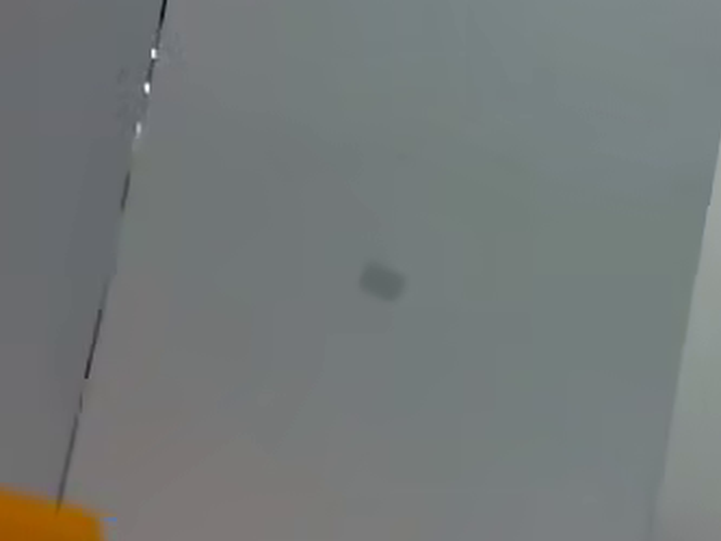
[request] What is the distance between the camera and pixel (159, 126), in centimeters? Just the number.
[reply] 95.9
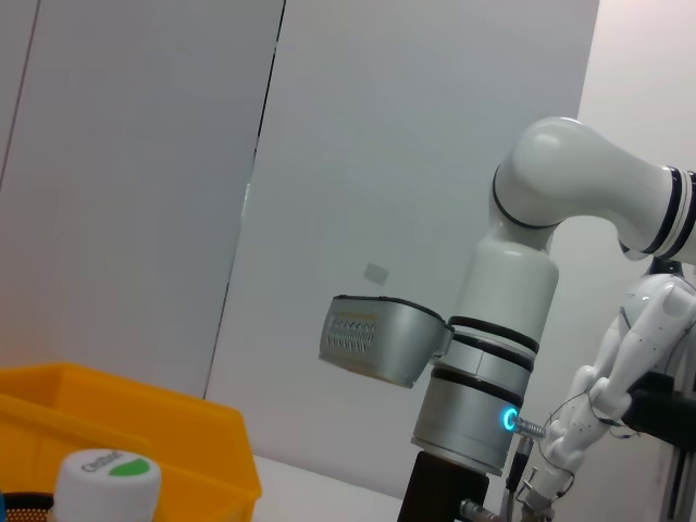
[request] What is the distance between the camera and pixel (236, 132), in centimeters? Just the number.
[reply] 85.5
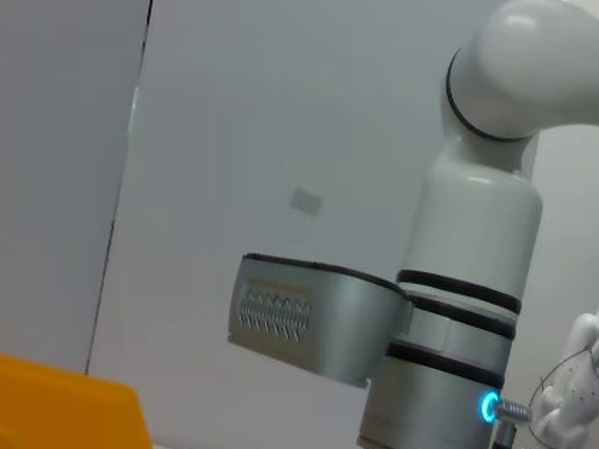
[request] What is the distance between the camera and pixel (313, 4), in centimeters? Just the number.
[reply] 86.5
